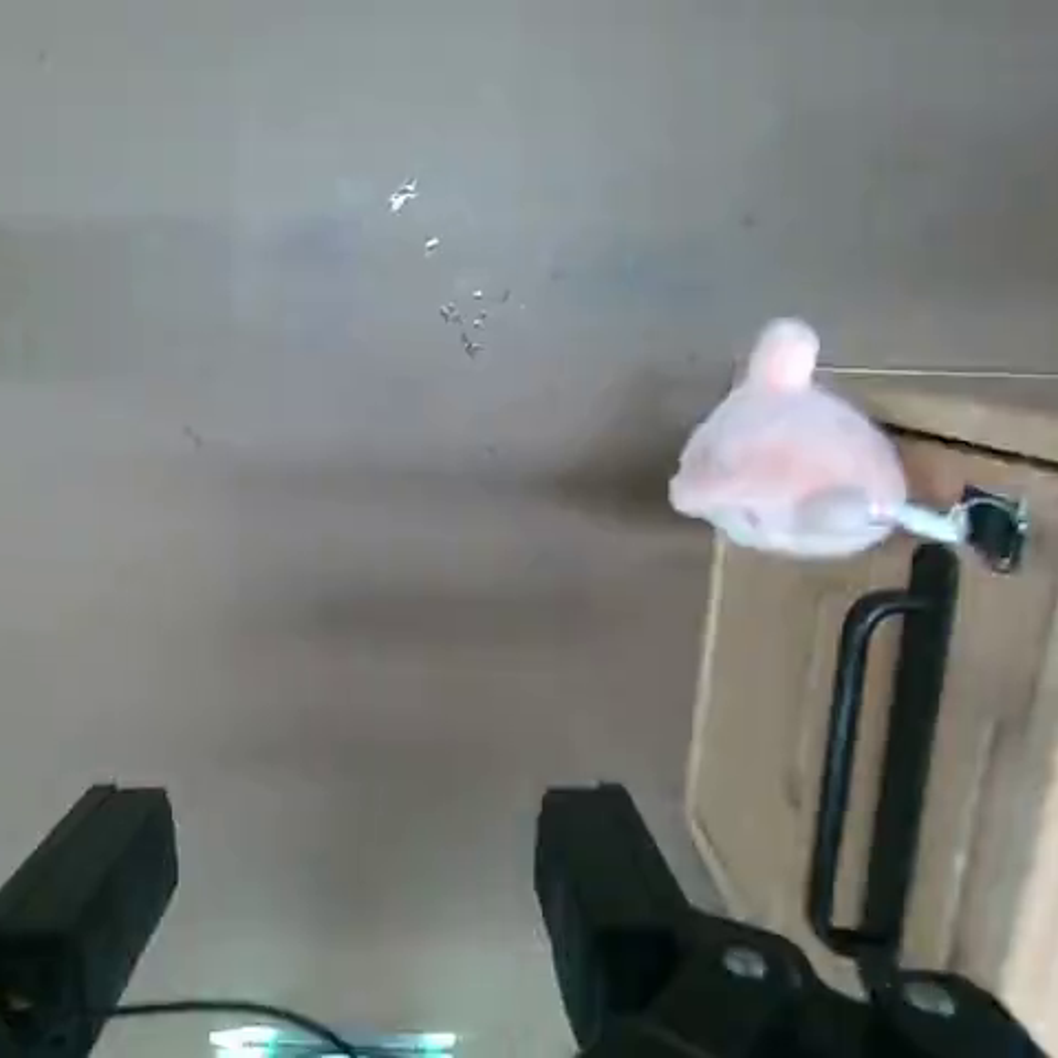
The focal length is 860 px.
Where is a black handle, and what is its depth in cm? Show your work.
Location: (926, 605)
Opposite edges: (826, 741), (929, 756)
Size in pixels = sqrt((929 - 826)**2 + (756 - 741)**2) = 104 px
True size ~ 4.1 cm
Depth = focal length * true size / size in pixels = 860 * 4.1 / 104 = 33.9 cm
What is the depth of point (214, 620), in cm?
60.4
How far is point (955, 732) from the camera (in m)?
0.332
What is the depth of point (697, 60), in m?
0.519
